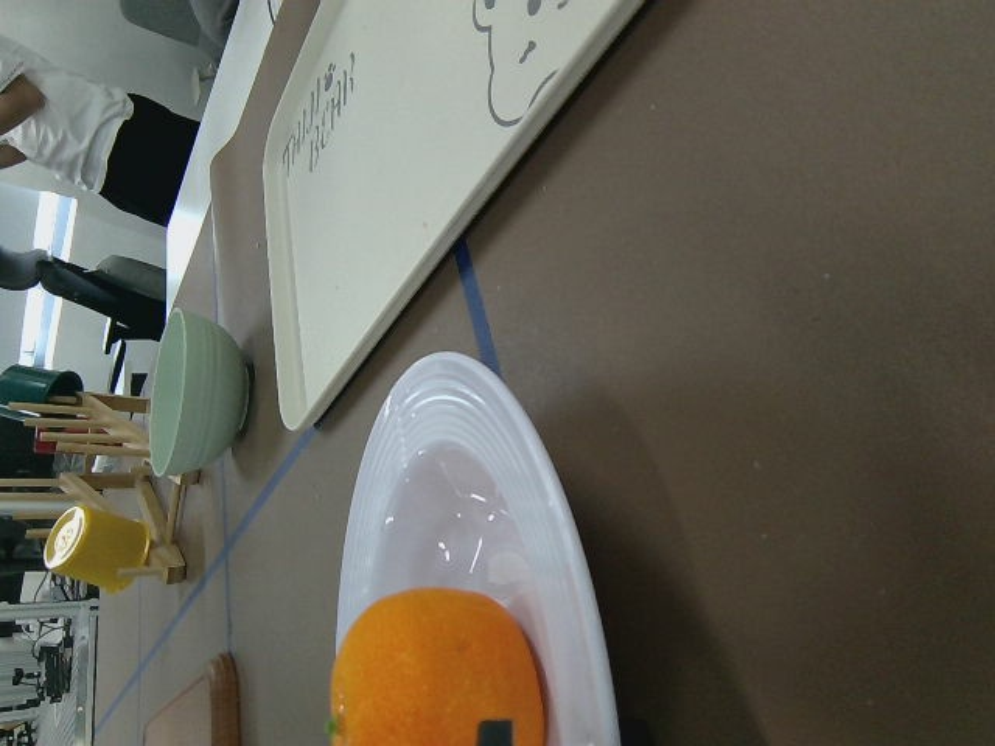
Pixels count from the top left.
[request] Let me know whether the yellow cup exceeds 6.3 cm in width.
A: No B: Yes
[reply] B
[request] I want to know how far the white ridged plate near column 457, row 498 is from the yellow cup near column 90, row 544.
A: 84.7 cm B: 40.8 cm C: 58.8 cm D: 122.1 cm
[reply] C
